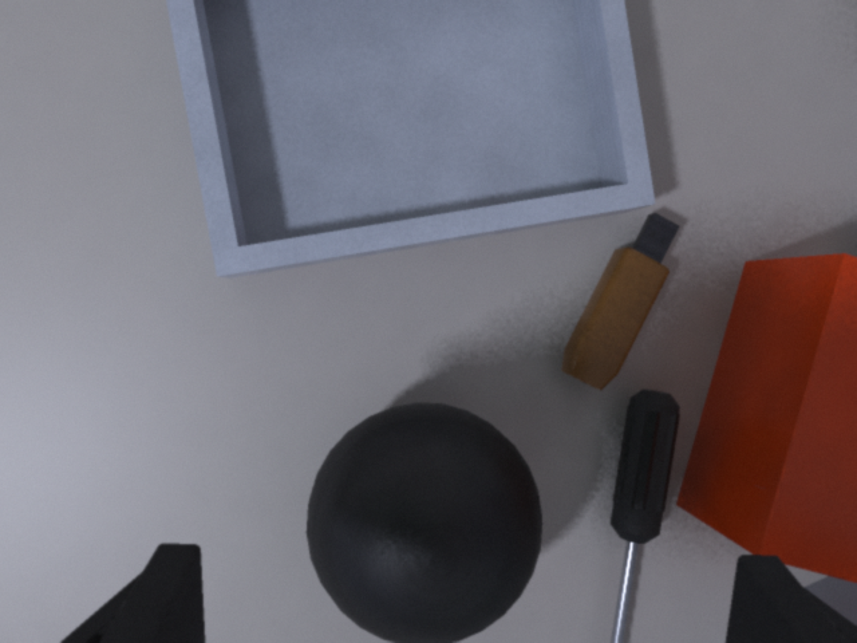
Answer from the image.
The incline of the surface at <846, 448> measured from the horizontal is 0°.
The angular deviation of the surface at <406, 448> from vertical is 40°.
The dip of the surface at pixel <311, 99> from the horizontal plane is 0°.
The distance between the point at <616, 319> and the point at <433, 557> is 86 millimetres.
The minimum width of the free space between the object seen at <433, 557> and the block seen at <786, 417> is 48 millimetres.
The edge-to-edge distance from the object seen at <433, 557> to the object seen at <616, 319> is 28 millimetres.
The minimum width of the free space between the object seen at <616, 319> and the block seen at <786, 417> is 25 millimetres.
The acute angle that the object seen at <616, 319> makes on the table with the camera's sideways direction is 63°.
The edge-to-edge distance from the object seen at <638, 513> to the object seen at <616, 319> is 8 millimetres.
